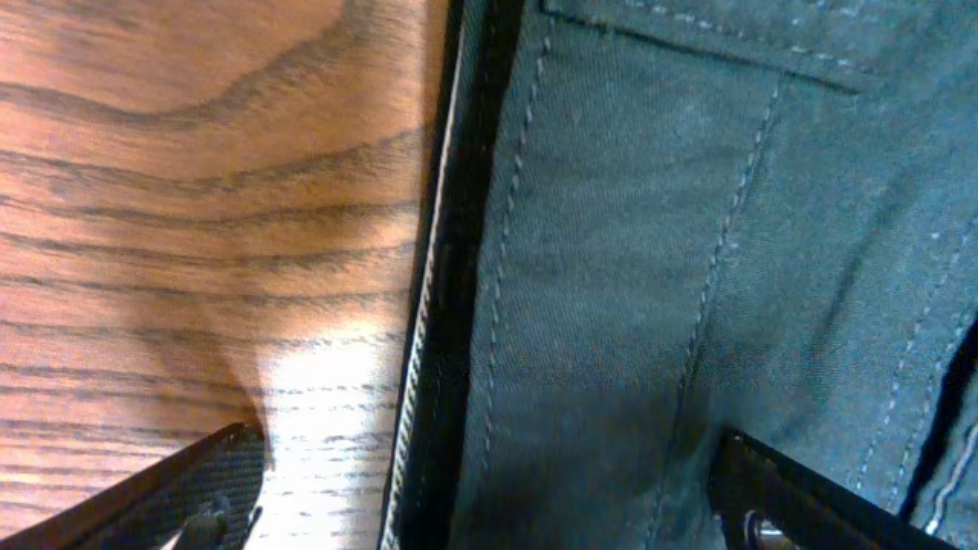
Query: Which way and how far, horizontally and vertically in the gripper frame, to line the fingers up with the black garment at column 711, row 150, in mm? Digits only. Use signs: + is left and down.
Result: (-41, -53)
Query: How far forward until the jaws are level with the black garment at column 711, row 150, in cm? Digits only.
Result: 2.1
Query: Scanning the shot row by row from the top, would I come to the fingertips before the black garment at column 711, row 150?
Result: no
